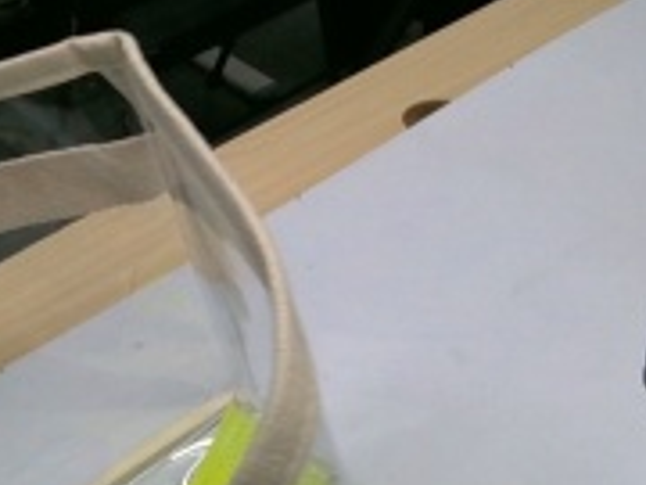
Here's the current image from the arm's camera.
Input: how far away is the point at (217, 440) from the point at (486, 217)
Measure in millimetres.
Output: About 219 millimetres apart.
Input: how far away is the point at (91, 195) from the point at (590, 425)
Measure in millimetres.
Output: About 239 millimetres apart.
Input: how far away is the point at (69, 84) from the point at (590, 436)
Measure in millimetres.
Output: About 262 millimetres apart.
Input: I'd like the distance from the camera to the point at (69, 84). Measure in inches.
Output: The point at (69, 84) sits about 8.4 inches away.
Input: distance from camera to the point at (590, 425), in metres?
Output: 0.355 metres.
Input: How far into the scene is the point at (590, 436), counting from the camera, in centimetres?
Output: Its depth is about 35.0 centimetres.
